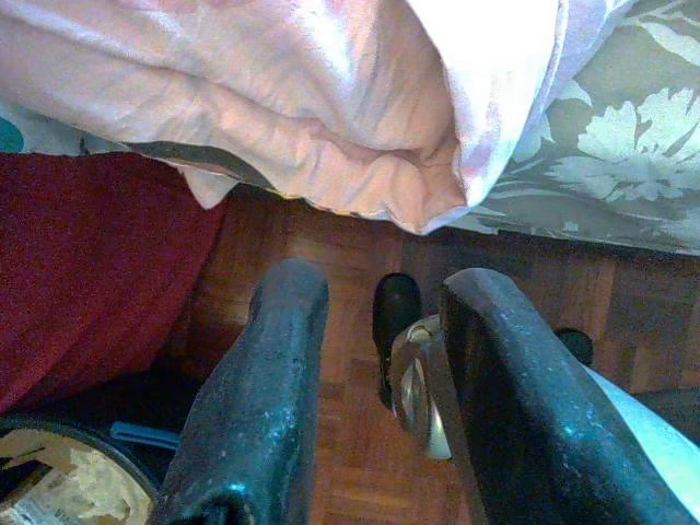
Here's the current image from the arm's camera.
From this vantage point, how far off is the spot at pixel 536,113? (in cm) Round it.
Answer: 21 cm.
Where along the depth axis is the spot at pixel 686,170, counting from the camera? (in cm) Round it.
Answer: 29 cm.
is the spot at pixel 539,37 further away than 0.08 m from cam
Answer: Yes.
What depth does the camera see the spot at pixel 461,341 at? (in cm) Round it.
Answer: 9 cm.
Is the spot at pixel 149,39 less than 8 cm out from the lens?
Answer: No.
